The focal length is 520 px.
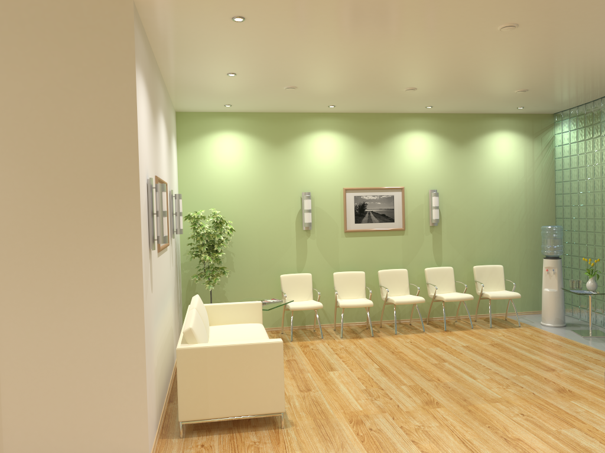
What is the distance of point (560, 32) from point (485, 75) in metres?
1.45

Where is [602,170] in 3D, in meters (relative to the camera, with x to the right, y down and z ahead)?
(4.34, -0.81, 7.57)

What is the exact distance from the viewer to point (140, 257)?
12.3ft

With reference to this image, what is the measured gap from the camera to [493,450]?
3895 millimetres

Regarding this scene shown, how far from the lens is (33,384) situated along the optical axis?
3652mm

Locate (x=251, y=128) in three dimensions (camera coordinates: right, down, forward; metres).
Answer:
(-0.77, -1.49, 7.93)

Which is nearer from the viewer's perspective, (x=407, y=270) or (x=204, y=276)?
(x=204, y=276)

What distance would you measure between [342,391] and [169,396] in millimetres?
1729

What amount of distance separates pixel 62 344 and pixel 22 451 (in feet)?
2.59

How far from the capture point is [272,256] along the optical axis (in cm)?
804

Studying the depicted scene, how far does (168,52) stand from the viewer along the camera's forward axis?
4935 mm

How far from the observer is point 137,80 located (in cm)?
381

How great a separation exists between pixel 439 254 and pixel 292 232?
245 centimetres

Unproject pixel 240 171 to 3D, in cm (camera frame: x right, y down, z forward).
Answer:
(-94, -83, 792)

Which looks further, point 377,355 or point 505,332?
point 505,332

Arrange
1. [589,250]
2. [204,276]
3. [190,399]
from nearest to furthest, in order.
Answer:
1. [190,399]
2. [204,276]
3. [589,250]

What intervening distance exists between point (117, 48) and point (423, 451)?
369 cm

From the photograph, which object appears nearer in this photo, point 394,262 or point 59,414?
point 59,414

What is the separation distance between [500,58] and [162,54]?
135 inches

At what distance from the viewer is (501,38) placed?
4.76m

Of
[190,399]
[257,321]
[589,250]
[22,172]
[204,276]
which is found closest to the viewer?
[22,172]

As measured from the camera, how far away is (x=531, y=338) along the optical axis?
7158mm

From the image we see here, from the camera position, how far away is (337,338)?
7443mm
